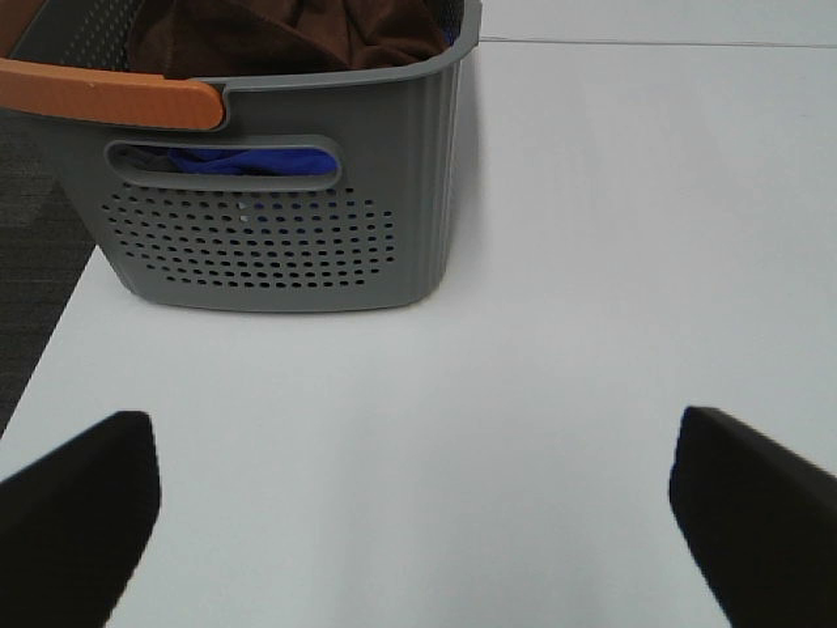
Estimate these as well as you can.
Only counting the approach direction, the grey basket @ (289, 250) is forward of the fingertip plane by 277 mm.
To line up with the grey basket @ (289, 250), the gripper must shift left.
